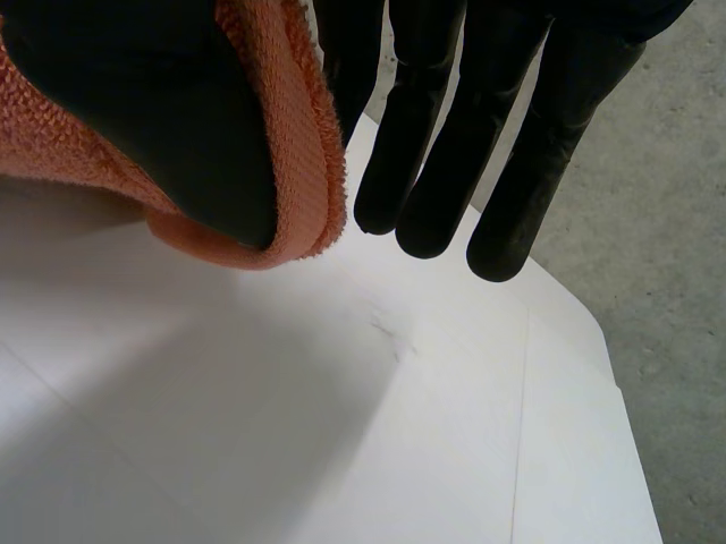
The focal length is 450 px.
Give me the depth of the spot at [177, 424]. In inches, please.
Approximately 6.4 inches

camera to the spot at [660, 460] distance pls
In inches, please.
Approximately 25.7 inches

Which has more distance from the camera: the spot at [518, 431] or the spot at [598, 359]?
The spot at [598, 359]

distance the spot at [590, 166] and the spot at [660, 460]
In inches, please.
Approximately 17.8 inches

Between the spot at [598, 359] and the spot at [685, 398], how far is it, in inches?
Approximately 9.4 inches

